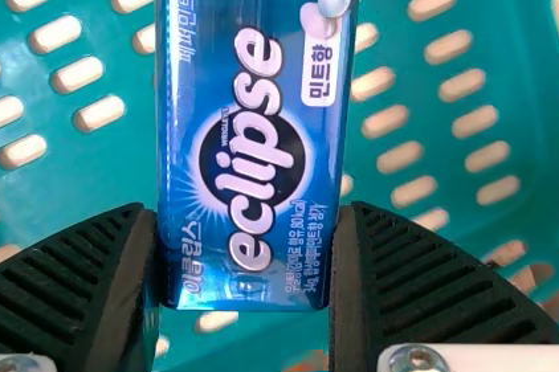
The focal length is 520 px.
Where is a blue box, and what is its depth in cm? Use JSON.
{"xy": [252, 86], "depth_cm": 10.1}
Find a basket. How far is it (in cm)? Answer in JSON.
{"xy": [526, 117], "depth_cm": 23.5}
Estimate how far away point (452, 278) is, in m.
0.095
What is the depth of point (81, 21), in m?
0.213
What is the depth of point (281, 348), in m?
0.239
